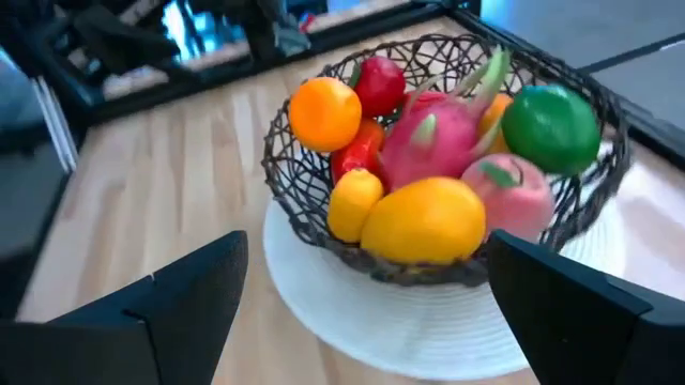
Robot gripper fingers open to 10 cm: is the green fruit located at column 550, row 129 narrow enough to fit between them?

yep

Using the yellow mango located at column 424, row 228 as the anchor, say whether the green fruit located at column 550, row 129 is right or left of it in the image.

right

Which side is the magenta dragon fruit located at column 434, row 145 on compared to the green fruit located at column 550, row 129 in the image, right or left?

left

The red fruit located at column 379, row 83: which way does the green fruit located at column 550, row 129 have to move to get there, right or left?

left

